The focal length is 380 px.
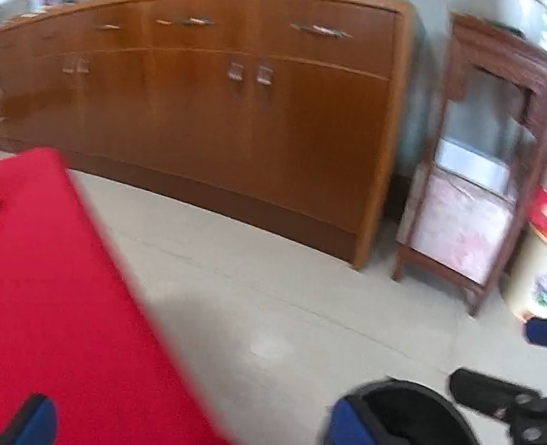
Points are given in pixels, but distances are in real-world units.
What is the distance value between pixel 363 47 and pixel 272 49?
0.253 metres

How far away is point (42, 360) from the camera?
18.1cm

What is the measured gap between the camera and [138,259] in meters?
1.045

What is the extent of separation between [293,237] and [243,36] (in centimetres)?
64.1

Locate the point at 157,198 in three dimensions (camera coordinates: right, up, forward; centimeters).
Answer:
(-43.3, 9.8, 138.8)

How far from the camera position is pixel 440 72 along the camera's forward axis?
117.3 cm

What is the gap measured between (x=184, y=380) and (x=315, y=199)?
3.132ft

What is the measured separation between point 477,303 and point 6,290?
1155 mm

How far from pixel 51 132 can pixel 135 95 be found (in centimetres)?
61.8

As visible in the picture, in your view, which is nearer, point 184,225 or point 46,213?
point 46,213

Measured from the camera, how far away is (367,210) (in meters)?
1.061

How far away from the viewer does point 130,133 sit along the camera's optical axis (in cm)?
132.9

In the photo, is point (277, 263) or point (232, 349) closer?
point (232, 349)

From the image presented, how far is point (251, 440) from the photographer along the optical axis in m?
0.610

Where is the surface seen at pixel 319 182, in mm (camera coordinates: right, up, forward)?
(136, 118, 1094)

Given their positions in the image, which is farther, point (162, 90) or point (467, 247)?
point (162, 90)

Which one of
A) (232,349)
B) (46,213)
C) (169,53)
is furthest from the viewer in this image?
(169,53)

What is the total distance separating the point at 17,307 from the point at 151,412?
13.4 centimetres

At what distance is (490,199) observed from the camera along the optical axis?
937 mm

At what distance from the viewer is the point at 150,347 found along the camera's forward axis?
0.207 meters

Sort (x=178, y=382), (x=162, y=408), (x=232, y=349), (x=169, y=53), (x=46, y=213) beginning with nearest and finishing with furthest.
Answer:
(x=162, y=408)
(x=178, y=382)
(x=46, y=213)
(x=232, y=349)
(x=169, y=53)

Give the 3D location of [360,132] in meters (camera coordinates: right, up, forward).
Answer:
(0.238, 0.243, 0.976)

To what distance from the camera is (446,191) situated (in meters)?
0.981
